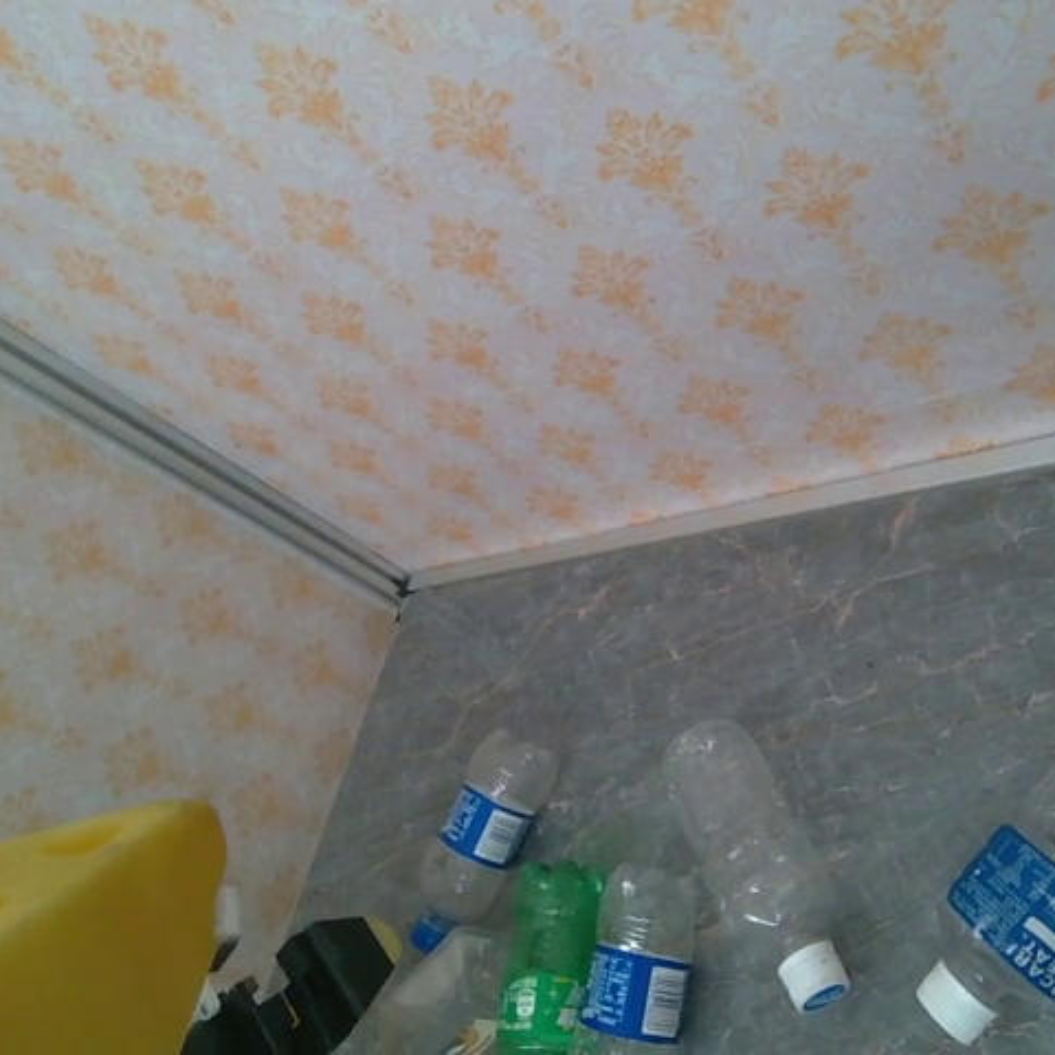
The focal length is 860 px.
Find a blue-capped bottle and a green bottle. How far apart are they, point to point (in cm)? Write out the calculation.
Blue-capped bottle: at (508, 781), depth ≈ 61.3 cm
Green bottle: at (557, 895), depth ≈ 53.3 cm
Gap in the image plane ≈ 6.4 cm
Depth gap = 61.3 - 53.3 = 8.0 cm
Total distance = √(gap in the image plane² + depth gap²) = √(6.4² + 8.0²) = 10.2 cm
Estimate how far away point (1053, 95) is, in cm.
38.9
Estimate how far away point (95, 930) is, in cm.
7.2
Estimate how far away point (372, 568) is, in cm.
93.8
